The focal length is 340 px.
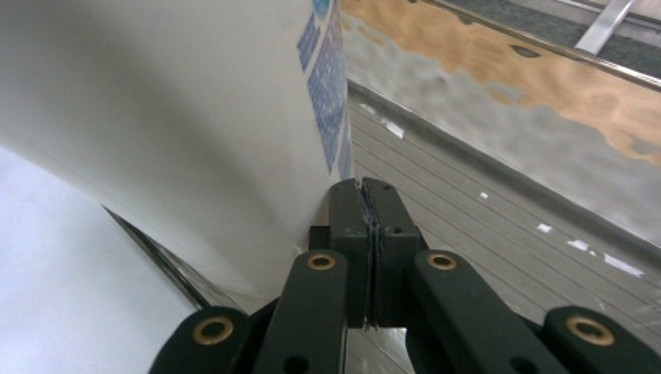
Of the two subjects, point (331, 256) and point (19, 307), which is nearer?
point (331, 256)

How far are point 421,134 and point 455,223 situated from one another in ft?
0.194

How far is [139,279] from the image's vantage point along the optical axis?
17.7cm

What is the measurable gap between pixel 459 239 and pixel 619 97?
87 mm

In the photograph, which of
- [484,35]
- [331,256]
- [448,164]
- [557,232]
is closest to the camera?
[331,256]

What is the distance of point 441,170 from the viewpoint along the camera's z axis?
0.629 feet

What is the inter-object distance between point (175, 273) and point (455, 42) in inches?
7.11

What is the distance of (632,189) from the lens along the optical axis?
14.9 cm

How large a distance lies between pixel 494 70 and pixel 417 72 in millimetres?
45

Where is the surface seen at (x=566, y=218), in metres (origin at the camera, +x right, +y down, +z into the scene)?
(0.121, 0.017, 0.171)

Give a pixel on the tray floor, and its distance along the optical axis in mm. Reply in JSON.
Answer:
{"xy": [499, 234], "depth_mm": 171}

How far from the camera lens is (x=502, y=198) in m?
0.180

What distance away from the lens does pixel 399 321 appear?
0.263 feet

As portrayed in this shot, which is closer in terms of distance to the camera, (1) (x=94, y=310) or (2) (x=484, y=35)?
(2) (x=484, y=35)

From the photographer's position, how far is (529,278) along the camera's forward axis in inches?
6.28

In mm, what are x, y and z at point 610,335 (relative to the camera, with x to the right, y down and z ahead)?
(45, 24, 54)

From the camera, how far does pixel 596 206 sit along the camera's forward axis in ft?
0.551

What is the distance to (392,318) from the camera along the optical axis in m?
0.080
